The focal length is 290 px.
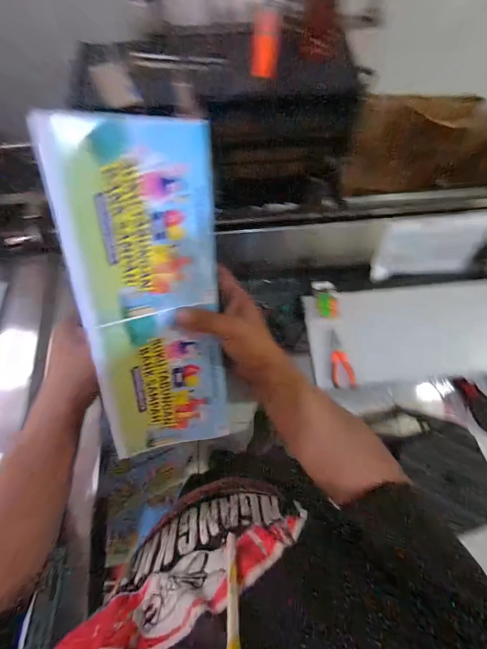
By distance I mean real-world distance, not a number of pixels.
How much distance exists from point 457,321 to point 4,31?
1.559m

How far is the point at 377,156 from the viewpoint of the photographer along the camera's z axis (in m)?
0.731

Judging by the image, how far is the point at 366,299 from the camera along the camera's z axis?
1424 mm

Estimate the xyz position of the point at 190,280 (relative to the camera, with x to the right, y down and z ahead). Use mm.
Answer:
(-50, -45, 272)

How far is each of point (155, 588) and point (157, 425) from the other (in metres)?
0.129

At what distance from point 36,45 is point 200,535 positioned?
627 mm

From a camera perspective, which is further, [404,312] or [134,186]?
[404,312]

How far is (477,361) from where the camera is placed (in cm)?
122.0

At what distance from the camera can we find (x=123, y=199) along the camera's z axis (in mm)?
218

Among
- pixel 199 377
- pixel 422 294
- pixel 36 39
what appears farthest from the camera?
pixel 422 294

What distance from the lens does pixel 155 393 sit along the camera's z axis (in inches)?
11.90

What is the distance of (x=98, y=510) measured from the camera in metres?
0.335

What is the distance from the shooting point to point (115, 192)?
0.214m

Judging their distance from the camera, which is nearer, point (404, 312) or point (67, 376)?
point (67, 376)

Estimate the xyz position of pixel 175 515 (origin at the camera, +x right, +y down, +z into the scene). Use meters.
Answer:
(-0.080, 0.222, 0.360)

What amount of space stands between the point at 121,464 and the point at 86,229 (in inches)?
10.65

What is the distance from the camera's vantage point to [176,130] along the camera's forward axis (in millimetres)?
208

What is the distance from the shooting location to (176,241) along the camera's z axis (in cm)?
25.1

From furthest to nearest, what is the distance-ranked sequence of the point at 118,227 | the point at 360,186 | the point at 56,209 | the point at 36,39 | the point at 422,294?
the point at 422,294 > the point at 360,186 > the point at 36,39 > the point at 118,227 > the point at 56,209

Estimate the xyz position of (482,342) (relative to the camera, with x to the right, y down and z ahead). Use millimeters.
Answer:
(1001, 64, 1188)

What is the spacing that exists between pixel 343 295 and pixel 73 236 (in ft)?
4.516

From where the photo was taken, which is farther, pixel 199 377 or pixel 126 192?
pixel 199 377

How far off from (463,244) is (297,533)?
876 millimetres
